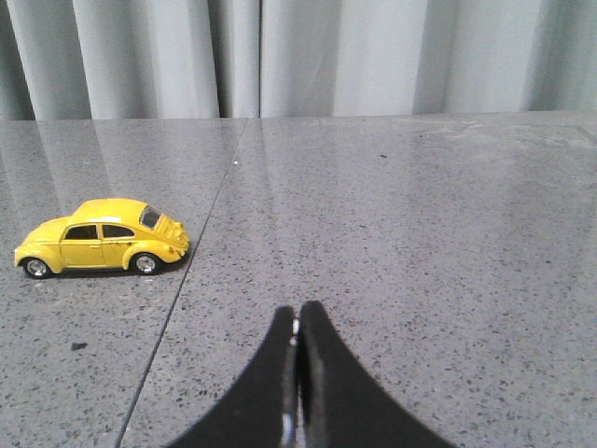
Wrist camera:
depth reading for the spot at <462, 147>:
53.1 centimeters
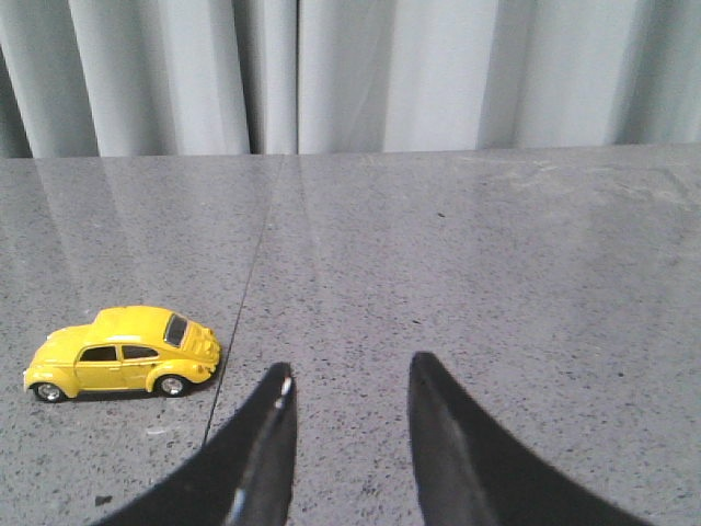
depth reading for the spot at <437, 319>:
36.9 centimeters
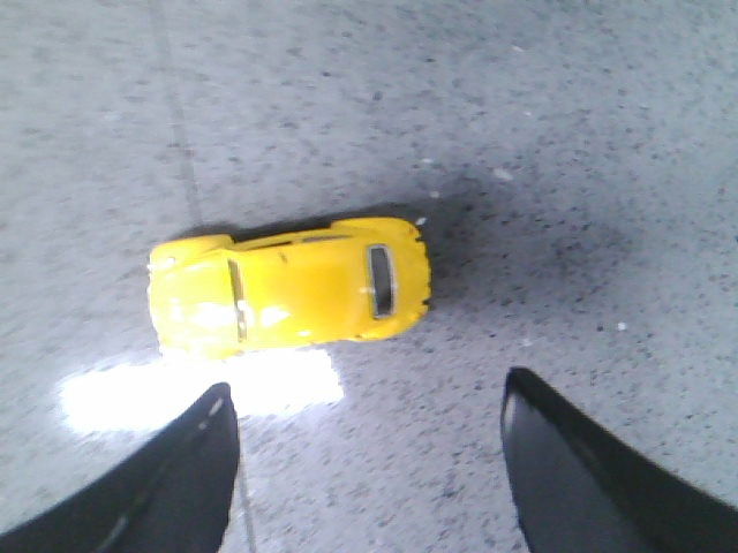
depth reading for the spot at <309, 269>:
18.8 centimeters
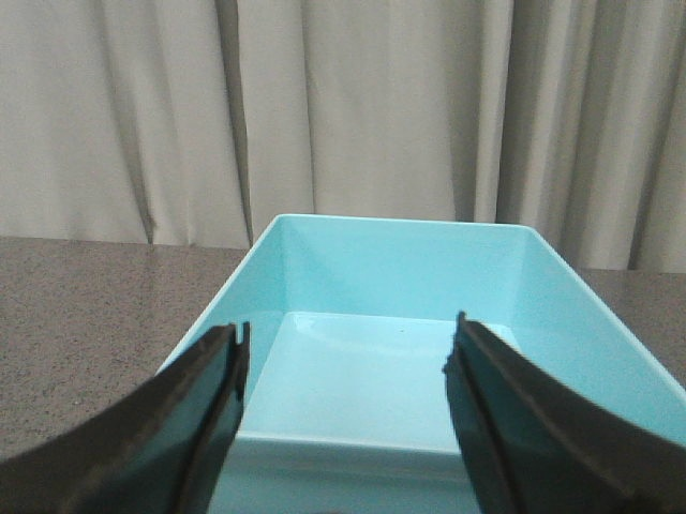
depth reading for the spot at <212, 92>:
63.5 centimeters
